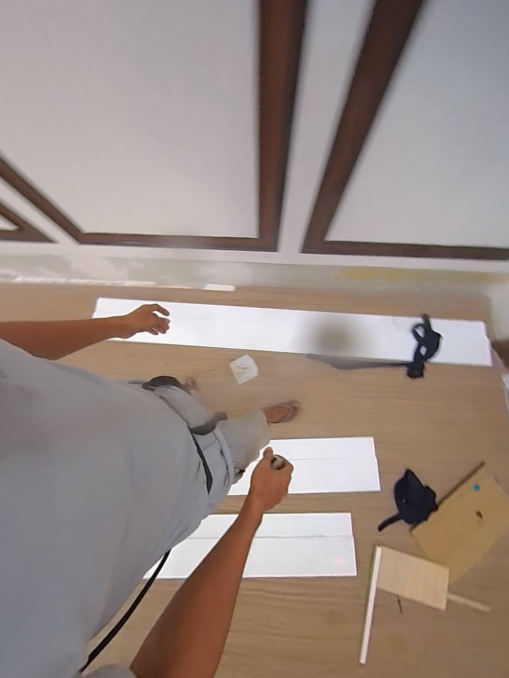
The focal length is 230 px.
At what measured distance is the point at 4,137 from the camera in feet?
2.20

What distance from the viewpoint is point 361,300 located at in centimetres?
152.2

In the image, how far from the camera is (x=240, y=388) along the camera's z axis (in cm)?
137.3

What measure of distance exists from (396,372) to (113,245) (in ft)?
5.57

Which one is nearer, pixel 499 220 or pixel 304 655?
pixel 499 220

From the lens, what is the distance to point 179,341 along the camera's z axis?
142.7 cm

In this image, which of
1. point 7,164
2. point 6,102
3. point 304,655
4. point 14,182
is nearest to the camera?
point 6,102

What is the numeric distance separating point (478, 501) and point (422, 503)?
0.32 metres

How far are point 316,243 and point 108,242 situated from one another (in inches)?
39.23

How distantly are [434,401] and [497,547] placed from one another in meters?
0.74

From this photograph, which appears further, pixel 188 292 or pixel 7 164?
pixel 188 292

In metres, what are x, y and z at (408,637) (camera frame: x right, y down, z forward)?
(0.743, 1.443, 1.114)

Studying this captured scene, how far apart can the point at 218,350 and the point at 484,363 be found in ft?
5.25

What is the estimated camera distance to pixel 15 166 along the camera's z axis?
76.0 centimetres

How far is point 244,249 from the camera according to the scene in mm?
1133

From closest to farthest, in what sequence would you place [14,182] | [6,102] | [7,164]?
[6,102] → [7,164] → [14,182]

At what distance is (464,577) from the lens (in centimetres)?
113.3

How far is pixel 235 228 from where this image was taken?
3.290ft

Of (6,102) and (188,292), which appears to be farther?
(188,292)

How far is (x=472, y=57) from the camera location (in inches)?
20.55

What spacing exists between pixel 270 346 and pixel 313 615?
133.1cm

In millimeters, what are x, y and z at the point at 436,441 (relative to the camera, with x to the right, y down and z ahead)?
(1013, 573, 1289)

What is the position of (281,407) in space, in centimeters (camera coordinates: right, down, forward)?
(14.6, 37.5, 125.6)
